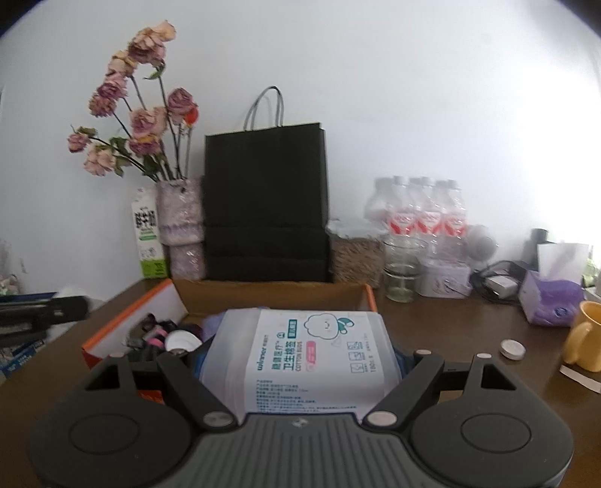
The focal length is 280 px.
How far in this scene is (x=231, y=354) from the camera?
0.097 meters

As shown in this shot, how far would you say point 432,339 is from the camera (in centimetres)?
38.1

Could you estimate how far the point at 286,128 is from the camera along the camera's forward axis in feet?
1.582

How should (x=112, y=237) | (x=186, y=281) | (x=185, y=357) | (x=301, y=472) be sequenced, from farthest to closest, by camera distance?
(x=112, y=237) → (x=186, y=281) → (x=185, y=357) → (x=301, y=472)

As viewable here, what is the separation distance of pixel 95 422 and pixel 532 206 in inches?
32.50

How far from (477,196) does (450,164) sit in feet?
0.338

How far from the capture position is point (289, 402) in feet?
0.283

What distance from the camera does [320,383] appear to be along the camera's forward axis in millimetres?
89

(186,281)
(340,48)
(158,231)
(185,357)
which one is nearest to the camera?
(185,357)

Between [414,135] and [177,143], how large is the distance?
50.9cm

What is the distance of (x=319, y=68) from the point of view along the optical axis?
20.22 inches

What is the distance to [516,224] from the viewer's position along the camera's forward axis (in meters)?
0.548

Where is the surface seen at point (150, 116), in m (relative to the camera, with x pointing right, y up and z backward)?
(-0.286, 0.290, -0.410)

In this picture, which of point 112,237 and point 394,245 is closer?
point 394,245

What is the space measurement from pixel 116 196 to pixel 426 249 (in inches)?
34.65

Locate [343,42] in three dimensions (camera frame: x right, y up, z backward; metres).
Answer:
(0.096, 0.525, -0.479)

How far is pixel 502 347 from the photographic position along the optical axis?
1.057 feet

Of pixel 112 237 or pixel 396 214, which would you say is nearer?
pixel 396 214

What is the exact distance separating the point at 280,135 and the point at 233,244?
244 millimetres

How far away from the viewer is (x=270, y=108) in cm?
56.7

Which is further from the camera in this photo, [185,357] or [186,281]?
[186,281]

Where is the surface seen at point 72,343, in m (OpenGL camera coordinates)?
(-0.412, -0.131, -0.361)

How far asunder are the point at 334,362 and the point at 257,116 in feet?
2.072
